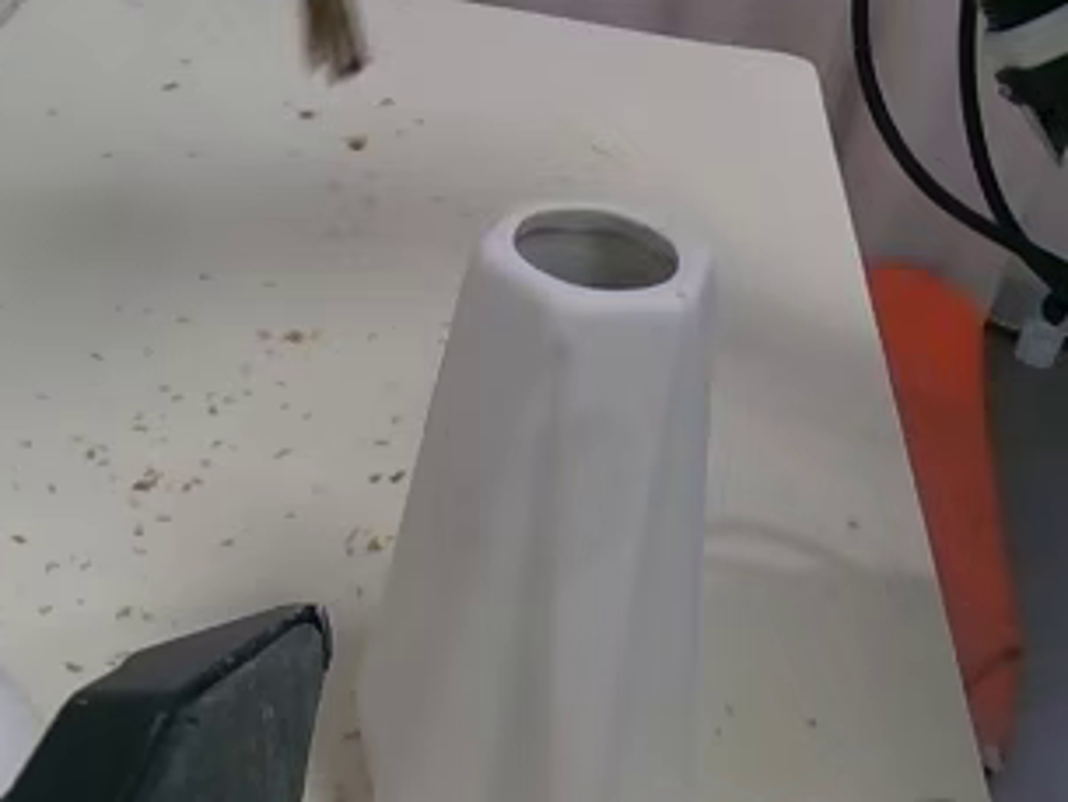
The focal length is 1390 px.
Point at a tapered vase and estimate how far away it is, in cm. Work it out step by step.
Location: (541, 569)
Opposite edges: (396, 541), (701, 555)
Apparent size = √((701 - 396)² + (555 - 541)²) = 305 px
Physical size ≈ 5.8 cm
Depth = focal length × physical size / apparent size = 1390 × 5.8 / 305 = 26.4 cm
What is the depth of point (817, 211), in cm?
58.5
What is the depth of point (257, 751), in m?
0.09
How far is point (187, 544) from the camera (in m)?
0.37
